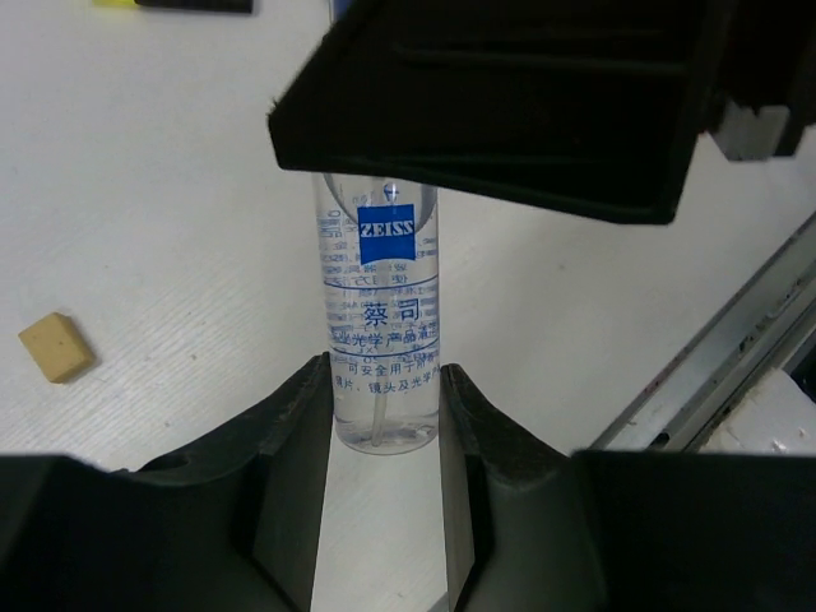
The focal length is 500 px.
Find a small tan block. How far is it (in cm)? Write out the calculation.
Location: (52, 341)
Opposite edges: (39, 321), (76, 375)
Apparent size = sqrt((76 - 39)^2 + (375 - 321)^2) = 65 px
Actual size ≈ 3.5 cm
Depth = focal length * actual size / apparent size = 500 * 3.5 / 65 = 26.9 cm
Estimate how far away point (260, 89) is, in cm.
32.2
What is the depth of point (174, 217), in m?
0.298
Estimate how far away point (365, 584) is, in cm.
27.1
